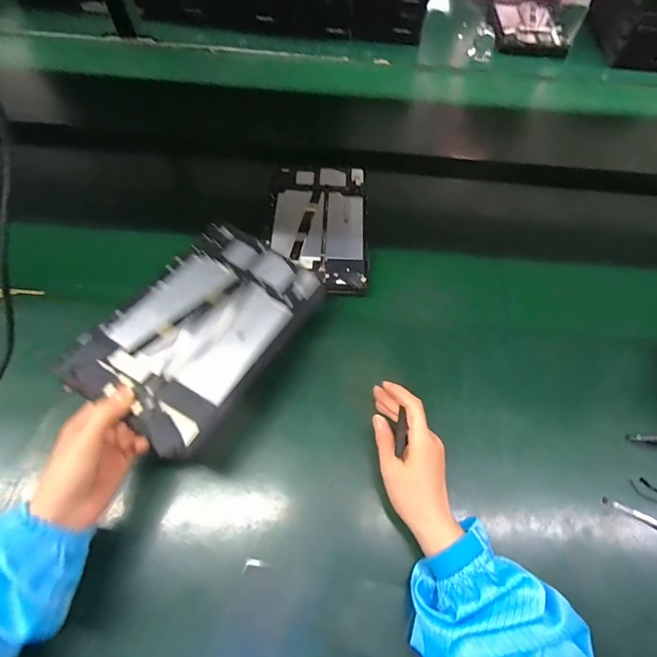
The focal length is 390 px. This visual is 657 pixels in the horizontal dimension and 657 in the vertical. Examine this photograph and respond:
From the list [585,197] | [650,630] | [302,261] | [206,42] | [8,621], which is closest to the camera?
[8,621]

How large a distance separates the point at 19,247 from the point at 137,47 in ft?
1.693

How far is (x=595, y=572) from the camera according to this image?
39.2 centimetres

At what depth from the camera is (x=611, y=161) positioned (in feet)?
2.952

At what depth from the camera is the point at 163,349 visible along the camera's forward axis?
410 mm

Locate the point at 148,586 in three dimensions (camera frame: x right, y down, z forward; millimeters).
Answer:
(-176, 254, 407)

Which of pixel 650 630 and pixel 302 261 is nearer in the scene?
pixel 650 630

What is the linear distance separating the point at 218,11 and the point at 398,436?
97.7 cm

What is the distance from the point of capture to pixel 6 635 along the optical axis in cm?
30.2

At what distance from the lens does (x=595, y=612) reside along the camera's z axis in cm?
37.9

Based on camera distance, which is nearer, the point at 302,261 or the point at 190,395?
the point at 190,395

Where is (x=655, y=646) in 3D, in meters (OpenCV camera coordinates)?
(0.311, 0.300, 0.360)

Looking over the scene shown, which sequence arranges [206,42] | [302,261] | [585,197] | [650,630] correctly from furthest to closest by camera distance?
[206,42]
[585,197]
[302,261]
[650,630]

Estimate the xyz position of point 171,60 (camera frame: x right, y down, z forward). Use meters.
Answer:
(-0.344, -0.595, 0.882)

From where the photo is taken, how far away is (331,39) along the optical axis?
0.891m

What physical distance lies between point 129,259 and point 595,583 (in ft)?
2.950

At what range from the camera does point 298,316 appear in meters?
0.455

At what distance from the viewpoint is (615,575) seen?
386mm

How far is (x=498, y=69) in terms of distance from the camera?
0.969 metres

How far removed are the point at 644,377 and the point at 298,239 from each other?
49.5 cm

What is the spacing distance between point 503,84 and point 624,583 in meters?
1.091

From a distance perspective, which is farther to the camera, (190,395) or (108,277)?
(108,277)

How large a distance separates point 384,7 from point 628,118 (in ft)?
1.956
